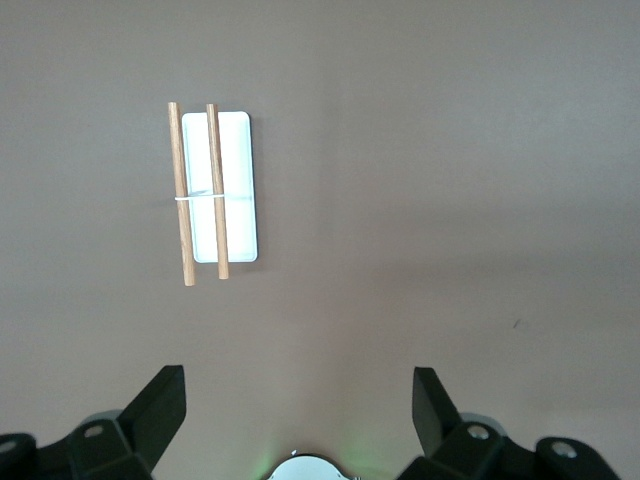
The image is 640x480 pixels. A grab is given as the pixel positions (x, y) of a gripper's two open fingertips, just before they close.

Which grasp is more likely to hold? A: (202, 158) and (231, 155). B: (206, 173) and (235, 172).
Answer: B

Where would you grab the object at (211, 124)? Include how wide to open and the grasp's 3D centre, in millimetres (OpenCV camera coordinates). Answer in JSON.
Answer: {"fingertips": [[209, 202], [233, 184]], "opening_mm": 46, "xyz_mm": [-150, -75, 572]}

